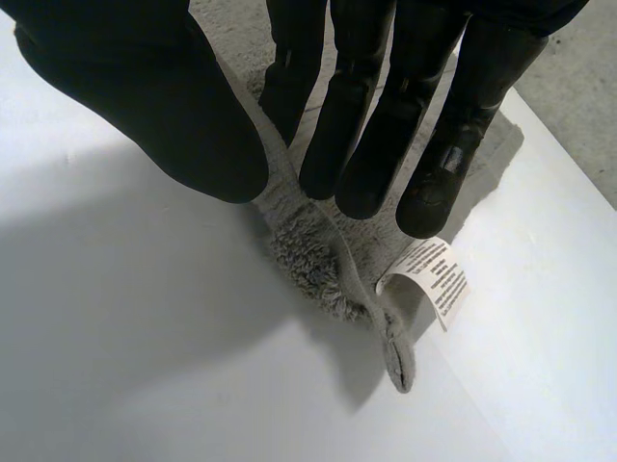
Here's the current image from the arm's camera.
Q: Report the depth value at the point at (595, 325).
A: 26.9 cm.
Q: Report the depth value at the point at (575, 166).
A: 53.7 cm.
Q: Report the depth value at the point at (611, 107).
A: 52.2 cm.
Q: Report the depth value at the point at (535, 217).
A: 31.9 cm.
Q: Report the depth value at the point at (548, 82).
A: 55.9 cm.
